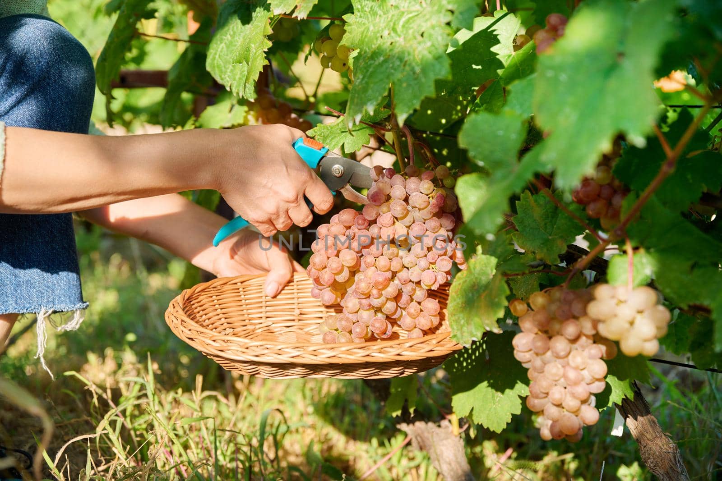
| length (the hanging grape bunch at pixel column 388, row 257) (cm) | 23.4 |
| distance from camera to the pruning shears (cm) | 104.2 |
| real length of the pruning shears (cm) | 19.7 |
| the hanging grape bunch at pixel column 388, row 257 real width (cm) | 15.2 |
| straight-line distance the pruning shears at pixel column 327, row 173 to the hanging grape bunch at pixel column 388, row 257 (cm) | 12.5 |
